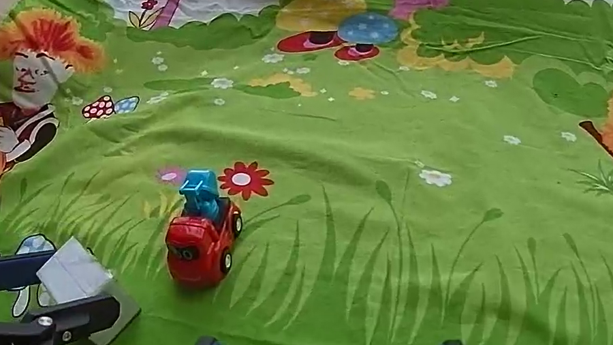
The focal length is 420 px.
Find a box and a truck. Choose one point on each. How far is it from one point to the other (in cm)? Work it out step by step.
Box: pixel (80, 275), depth ≈ 19.1 cm
Truck: pixel (203, 241), depth ≈ 21.2 cm
Offset in the image plane ≈ 6.7 cm
Depth offset = 21.2 - 19.1 = 2.1 cm
Distance = sqrt(offset in the image plane^2 + depth offset^2) = sqrt(6.7^2 + 2.1^2) = 7.0 cm
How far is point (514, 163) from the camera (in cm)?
26.7
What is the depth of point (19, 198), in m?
0.280
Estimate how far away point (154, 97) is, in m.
0.348
